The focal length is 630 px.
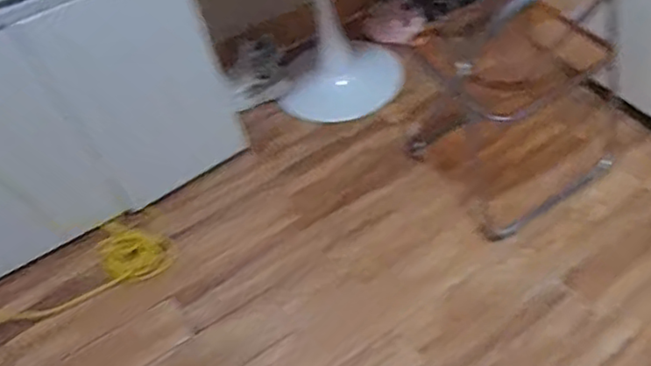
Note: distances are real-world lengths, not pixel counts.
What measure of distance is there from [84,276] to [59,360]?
222 mm

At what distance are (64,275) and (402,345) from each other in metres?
0.905

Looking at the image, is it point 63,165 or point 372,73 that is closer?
point 63,165

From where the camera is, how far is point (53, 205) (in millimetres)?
1781

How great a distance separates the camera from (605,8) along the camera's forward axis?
1434 millimetres

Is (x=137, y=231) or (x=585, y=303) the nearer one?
(x=585, y=303)

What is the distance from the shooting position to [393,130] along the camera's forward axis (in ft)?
6.348

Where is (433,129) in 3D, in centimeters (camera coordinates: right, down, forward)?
(32.7, -16.2, 184.0)

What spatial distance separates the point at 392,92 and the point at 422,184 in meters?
0.390

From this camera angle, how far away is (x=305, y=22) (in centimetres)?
219.0

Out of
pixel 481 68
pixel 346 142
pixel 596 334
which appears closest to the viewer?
pixel 596 334

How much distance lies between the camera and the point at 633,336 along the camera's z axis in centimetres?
135.6

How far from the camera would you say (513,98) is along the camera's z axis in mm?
1621

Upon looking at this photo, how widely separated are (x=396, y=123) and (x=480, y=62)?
390 mm

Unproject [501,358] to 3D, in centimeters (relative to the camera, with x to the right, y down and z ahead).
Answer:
(40.4, 39.9, 139.2)

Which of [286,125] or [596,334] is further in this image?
[286,125]

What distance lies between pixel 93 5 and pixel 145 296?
2.352ft

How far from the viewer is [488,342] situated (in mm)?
1418

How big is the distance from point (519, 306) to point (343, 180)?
64.2cm

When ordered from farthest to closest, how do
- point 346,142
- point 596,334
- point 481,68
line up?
point 346,142 > point 481,68 > point 596,334

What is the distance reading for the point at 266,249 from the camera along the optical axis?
173.8 centimetres

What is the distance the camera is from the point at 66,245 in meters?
1.814

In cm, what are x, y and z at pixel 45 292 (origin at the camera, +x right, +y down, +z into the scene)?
(-69.7, 27.5, 173.5)
